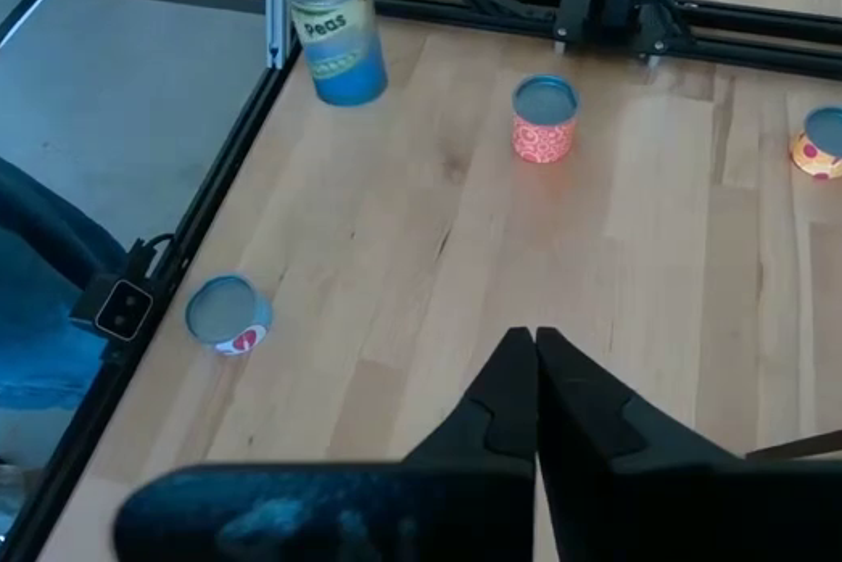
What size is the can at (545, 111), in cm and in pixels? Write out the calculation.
Actual size ~ 8.3 cm
Edge pixels: (545, 74), (545, 161)
Size in pixels = 161 - 74 = 87 px
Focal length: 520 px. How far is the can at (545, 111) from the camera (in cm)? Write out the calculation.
Distance from the camera = focal length * actual size / size in pixels = 520 * 8.3 / 87 = 49.6 cm
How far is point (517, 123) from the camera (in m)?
0.502
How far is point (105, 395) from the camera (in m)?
0.438
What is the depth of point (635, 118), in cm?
55.4
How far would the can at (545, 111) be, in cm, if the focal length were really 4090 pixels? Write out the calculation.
Distance from the camera = focal length * actual size / size in pixels = 4090 * 8.3 / 87 = 390.2 cm
